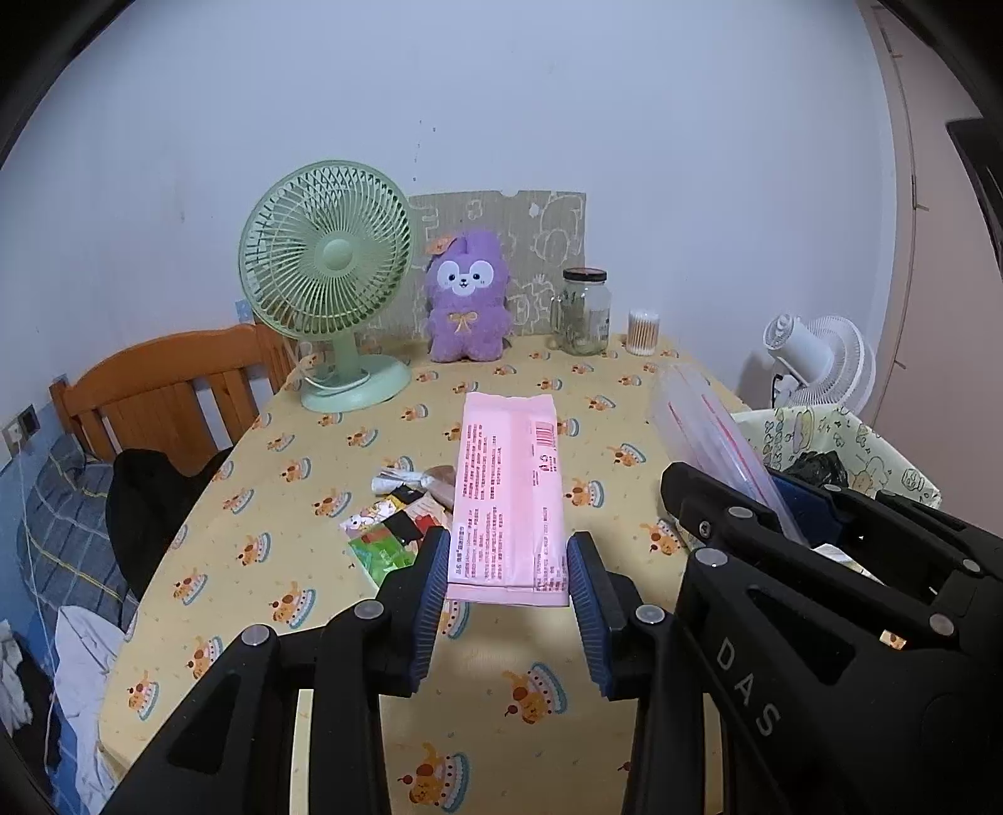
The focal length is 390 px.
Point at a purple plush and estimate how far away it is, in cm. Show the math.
Pixel: (468, 278)
Opposite edges: (428, 297), (504, 294)
Apparent size = sqrt((504 - 428)^2 + (297 - 294)^2) = 76 px
Physical size ≈ 12.3 cm
Distance = focal length * physical size / apparent size = 390 * 12.3 / 76 = 63.1 cm
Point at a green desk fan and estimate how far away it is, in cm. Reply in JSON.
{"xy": [325, 244], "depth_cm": 34.6}
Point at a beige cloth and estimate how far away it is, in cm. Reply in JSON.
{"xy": [262, 550], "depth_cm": 28.3}
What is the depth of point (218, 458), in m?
0.74
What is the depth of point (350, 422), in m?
0.47
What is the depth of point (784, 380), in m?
0.67
